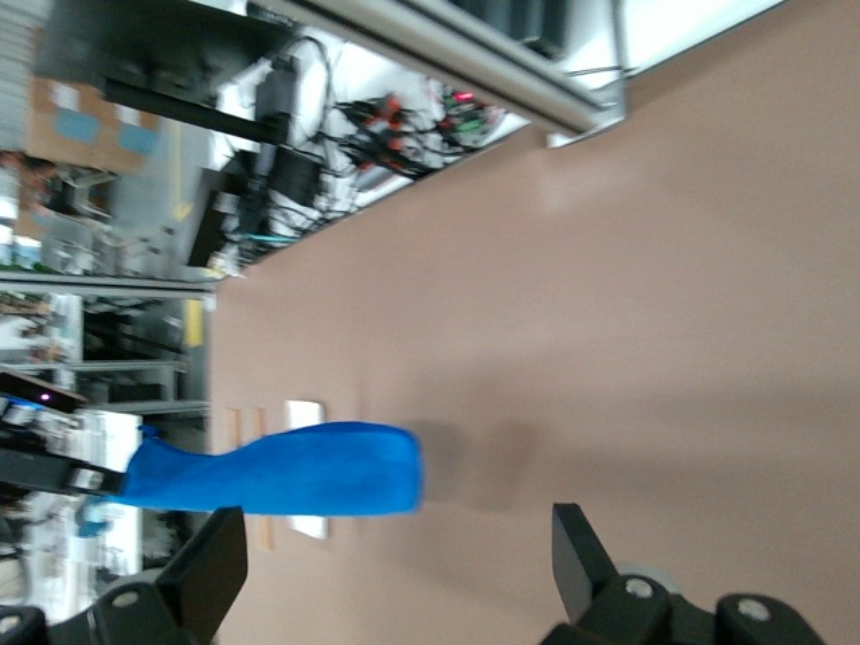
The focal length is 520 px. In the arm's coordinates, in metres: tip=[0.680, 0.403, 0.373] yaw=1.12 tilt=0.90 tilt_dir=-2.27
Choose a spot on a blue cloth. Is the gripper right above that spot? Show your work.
Blue cloth: at (336, 469)
Spot straight below the gripper: (786, 420)
Gap right in the picture: about -0.333 m
Gap up in the picture: about -0.057 m
Picture right, in the arm's axes = (cos(yaw), sin(yaw)) = (cos(1.12), sin(1.12)) = (0.436, 0.900)
Picture up, in the arm's axes = (-sin(yaw), cos(yaw)) = (-0.900, 0.436)
Move = gap right * picture right + gap up * picture up = -0.333 * (0.436, 0.900) + (-0.057) * (-0.900, 0.436) = (-0.094, -0.325) m
Goal = tip + move = (0.680, 0.403) + (-0.094, -0.325) = (0.586, 0.078) m
Length of the move = sqrt((-0.094)^2 + (-0.325)^2) = 0.338 m
Lined up (within 0.02 m)? 0.338 >= 0.02, so no
